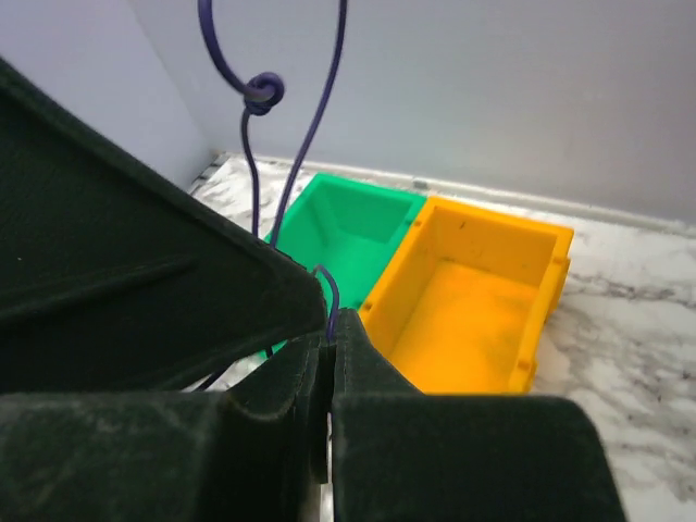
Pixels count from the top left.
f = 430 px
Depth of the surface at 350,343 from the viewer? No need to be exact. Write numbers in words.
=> One hundred eight millimetres
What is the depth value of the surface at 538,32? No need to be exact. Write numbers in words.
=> Three hundred thirty-seven millimetres
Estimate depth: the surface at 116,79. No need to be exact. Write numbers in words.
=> Five hundred thirty-four millimetres
